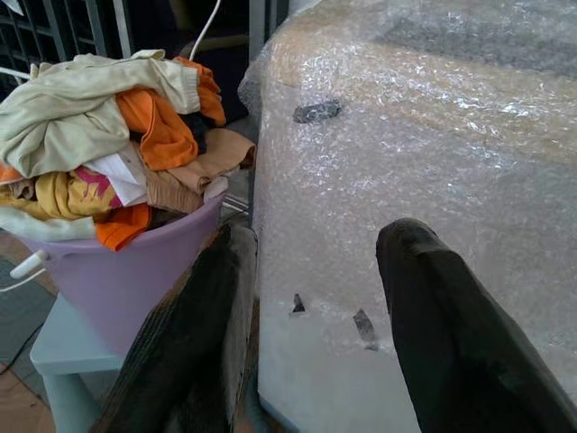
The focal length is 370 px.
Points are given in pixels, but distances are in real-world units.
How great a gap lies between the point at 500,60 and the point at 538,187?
10.2 cm

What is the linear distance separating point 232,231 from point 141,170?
443 mm

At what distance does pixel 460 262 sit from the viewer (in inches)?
2.87

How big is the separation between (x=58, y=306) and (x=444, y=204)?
0.775 m

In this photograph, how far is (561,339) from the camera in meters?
0.310

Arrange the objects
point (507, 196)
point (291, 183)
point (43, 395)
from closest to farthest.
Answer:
1. point (507, 196)
2. point (291, 183)
3. point (43, 395)

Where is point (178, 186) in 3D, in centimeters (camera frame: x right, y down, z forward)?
(-15.2, -3.4, 50.8)

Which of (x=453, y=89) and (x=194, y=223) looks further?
(x=194, y=223)

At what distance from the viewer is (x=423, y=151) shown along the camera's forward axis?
0.323 metres

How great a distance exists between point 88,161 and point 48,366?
469mm

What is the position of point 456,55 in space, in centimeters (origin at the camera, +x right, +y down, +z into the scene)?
(13.7, -12.6, 29.8)

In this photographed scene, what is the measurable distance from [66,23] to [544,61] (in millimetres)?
1573

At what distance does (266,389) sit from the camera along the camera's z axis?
31.73 inches

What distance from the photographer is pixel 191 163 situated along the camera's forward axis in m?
0.534

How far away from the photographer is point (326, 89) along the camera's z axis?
0.363 metres

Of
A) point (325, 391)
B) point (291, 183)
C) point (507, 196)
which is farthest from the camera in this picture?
point (325, 391)

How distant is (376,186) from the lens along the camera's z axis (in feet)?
1.170

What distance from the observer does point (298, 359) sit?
25.34 inches

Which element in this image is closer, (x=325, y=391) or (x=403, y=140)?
(x=403, y=140)

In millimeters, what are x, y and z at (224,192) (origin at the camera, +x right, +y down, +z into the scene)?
(-98, -28, 558)

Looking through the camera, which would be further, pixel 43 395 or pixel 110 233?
pixel 43 395

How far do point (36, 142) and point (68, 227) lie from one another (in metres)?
0.105

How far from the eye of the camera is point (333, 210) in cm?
39.2
